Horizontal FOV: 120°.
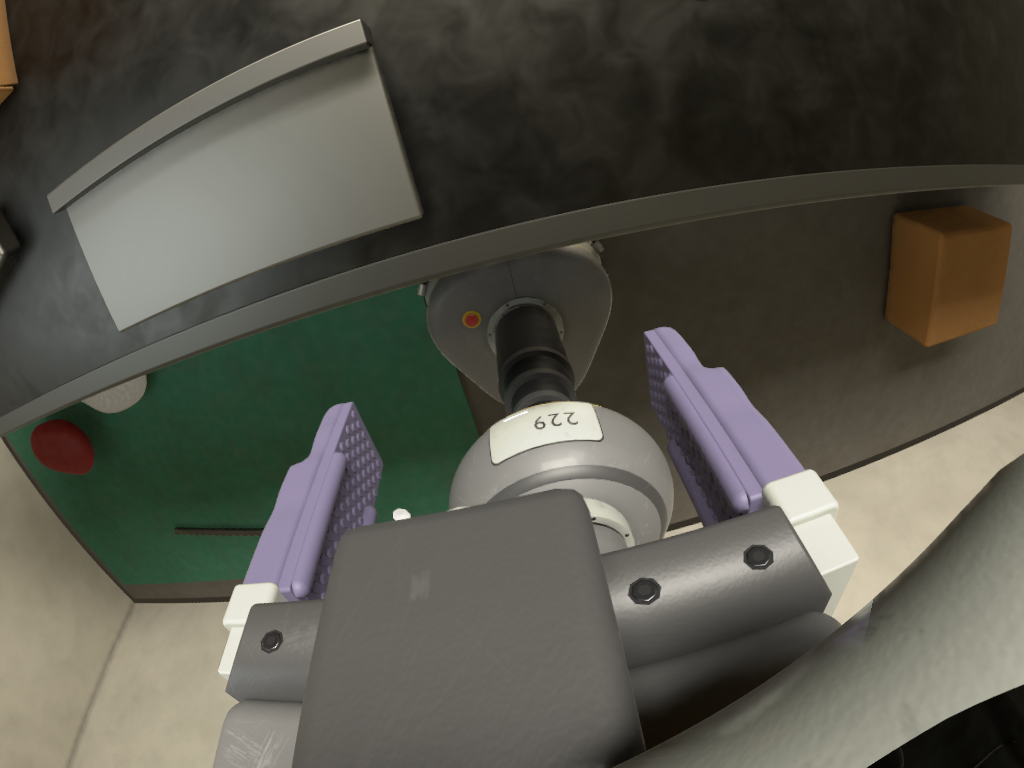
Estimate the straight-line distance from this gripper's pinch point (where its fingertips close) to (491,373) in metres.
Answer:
1.15

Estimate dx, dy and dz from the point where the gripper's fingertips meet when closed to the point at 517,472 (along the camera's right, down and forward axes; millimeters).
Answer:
(9, 103, 436)

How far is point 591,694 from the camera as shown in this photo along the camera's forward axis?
0.03 metres

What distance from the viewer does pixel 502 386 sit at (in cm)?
102.4

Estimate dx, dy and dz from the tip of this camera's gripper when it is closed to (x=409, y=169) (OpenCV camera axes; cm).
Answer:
(-10.8, -23.7, 32.5)

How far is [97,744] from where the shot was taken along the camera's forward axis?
1.39m

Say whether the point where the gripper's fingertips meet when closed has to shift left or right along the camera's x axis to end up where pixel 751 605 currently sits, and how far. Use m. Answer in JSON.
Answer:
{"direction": "right", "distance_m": 0.035}

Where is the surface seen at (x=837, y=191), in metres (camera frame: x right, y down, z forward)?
(0.440, -0.260, 0.523)

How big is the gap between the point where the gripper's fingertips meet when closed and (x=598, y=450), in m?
0.46

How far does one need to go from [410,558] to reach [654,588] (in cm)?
3.5

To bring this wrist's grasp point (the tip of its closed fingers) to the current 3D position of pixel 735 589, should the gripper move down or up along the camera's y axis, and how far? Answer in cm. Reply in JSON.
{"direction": "down", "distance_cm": 2.3}

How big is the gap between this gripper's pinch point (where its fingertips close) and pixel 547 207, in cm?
42.6

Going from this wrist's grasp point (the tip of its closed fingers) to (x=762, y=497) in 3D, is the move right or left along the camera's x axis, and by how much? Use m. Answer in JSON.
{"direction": "right", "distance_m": 0.051}

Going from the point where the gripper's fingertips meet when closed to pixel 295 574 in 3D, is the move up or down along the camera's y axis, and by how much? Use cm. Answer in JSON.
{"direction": "down", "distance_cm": 3.6}

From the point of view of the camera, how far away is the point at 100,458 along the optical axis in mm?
1683

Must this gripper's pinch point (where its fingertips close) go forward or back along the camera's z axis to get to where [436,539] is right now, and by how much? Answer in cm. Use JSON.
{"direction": "back", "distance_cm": 10.6}

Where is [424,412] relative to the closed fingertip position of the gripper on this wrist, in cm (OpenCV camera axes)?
(-29.8, 9.2, 150.1)

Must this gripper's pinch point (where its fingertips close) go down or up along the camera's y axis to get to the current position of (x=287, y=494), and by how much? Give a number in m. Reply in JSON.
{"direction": "down", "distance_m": 0.023}

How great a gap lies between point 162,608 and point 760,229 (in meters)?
3.60

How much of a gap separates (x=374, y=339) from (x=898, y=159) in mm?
1430
